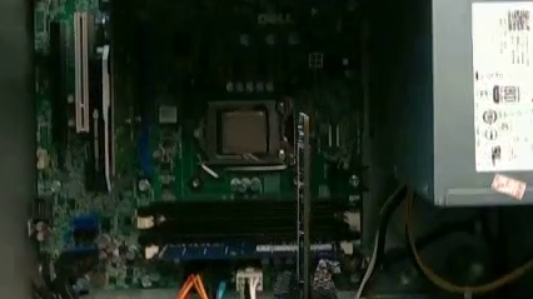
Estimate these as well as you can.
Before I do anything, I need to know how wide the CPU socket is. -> 5.4 cm
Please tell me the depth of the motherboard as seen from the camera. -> 37.1 cm
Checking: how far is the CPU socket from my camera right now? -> 36.6 cm
